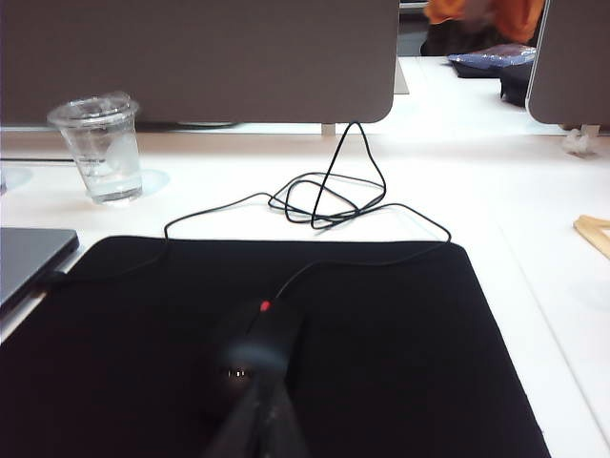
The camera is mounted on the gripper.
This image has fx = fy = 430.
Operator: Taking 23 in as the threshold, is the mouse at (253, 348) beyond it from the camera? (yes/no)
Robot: No.
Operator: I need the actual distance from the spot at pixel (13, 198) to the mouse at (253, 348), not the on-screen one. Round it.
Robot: 18 in.
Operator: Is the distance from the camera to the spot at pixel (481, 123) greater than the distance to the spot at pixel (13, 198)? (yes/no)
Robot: Yes.
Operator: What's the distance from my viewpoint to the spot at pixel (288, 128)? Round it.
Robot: 30 in.
